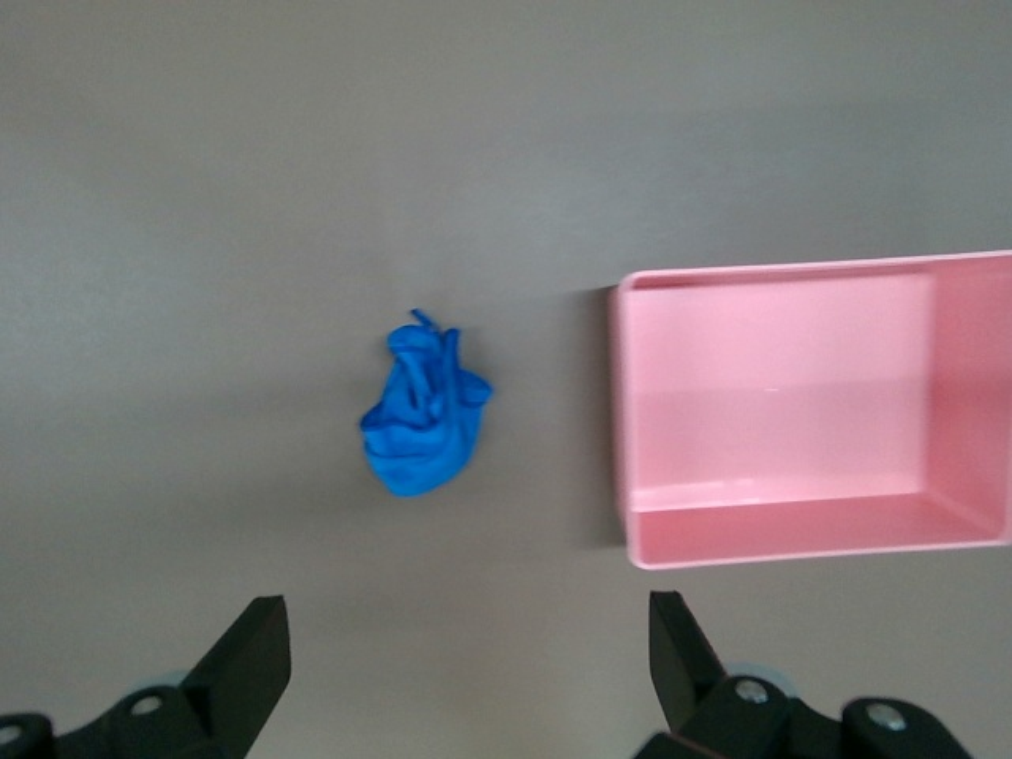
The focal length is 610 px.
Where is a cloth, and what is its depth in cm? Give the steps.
Location: (419, 434)
Endpoints: (397, 493), (452, 330)
Size in the image = √((452 - 397)² + (493 - 330)²) = 172 px
Actual size ≈ 15.7 cm
Distance = focal length × actual size / size in the image = 610 × 15.7 / 172 = 55.7 cm
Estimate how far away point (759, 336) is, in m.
0.566
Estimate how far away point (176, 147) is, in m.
0.532
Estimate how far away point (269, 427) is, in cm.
57.6
